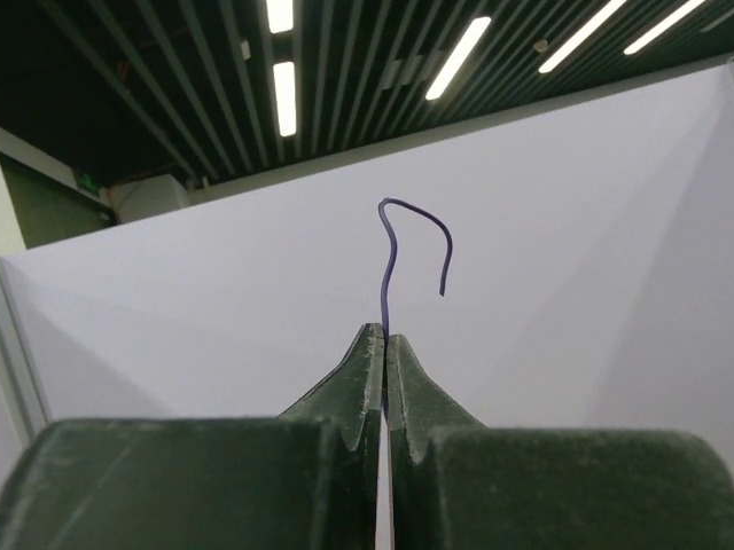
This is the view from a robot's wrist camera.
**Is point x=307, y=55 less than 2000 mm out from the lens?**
No.

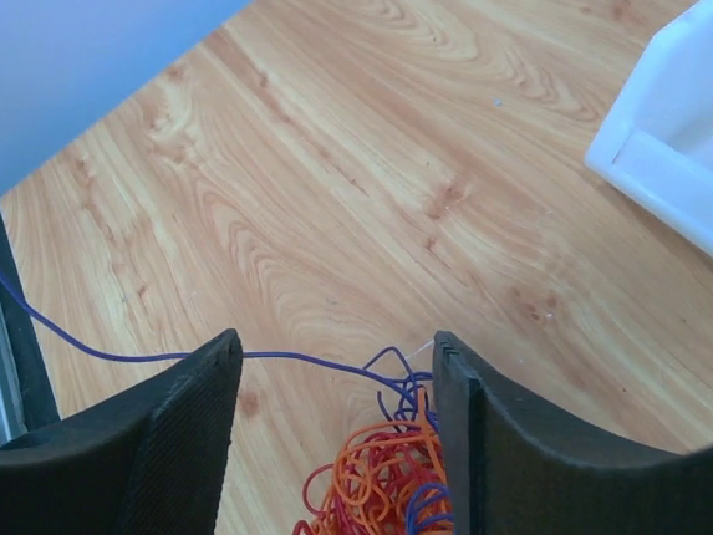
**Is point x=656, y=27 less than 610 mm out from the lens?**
Yes.

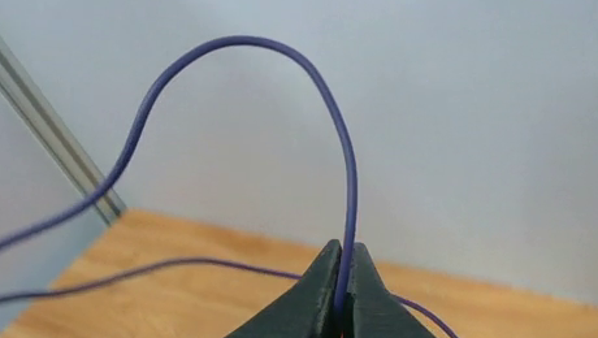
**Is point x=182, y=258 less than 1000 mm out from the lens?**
Yes.

